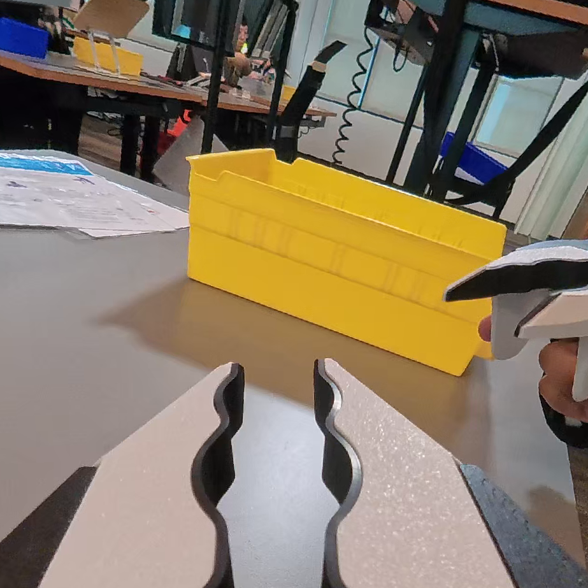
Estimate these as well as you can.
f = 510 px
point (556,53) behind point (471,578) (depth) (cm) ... 188.7
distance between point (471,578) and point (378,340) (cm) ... 39.1
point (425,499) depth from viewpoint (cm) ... 8.1
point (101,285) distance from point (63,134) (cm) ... 249.9
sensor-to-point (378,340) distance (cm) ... 45.4
